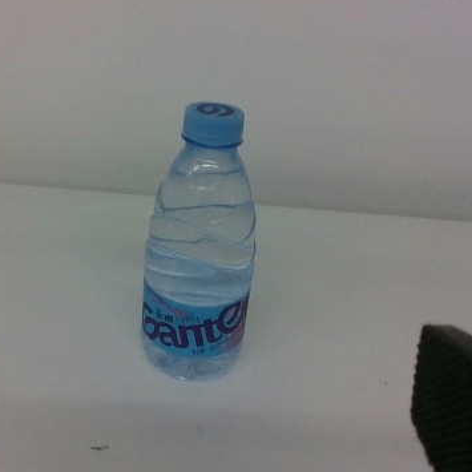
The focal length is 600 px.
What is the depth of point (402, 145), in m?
0.613
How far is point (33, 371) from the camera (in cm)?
37.8
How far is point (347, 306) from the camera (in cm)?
47.1
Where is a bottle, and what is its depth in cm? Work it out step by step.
Location: (200, 243)
Edges: (149, 237), (254, 245)
Size in pixels = √((254 − 149)² + (245 − 237)²) = 105 px
Physical size ≈ 6.0 cm
Depth = focal length × physical size ÷ size in pixels = 600 × 6.0 ÷ 105 = 34.3 cm
